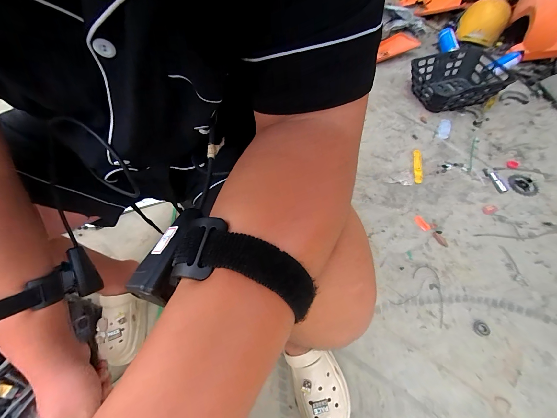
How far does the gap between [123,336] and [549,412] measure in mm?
999

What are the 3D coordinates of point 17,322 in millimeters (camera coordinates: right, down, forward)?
(-287, 125, 267)

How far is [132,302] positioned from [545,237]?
1188 millimetres

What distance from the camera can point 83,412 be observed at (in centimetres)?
29.4

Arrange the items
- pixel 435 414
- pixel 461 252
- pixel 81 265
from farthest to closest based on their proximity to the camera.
pixel 461 252 → pixel 435 414 → pixel 81 265

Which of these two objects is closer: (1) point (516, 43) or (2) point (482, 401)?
(2) point (482, 401)

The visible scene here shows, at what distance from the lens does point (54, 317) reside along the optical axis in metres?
0.30

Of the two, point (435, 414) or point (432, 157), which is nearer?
point (435, 414)

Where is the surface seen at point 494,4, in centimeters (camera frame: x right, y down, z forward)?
(91.1, -86.3, 102.7)

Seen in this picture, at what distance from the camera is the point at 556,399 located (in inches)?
21.48

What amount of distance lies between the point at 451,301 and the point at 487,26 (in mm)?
1147

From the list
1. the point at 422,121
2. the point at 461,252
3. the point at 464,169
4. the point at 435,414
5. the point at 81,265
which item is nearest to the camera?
the point at 81,265

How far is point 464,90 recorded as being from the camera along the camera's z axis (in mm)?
929

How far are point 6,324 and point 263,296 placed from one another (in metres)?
0.33

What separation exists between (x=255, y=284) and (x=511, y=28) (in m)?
1.63

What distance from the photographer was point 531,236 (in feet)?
2.40

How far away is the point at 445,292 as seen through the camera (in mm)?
670

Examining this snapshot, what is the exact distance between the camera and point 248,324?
11.8 cm

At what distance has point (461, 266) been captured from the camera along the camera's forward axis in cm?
70.4

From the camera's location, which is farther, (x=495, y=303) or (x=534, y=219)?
(x=534, y=219)

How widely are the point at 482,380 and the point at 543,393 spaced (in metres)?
0.12

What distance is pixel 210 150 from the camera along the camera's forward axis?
22.9 cm

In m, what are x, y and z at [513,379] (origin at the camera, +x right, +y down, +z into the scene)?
(0.549, 0.399, 0.569)
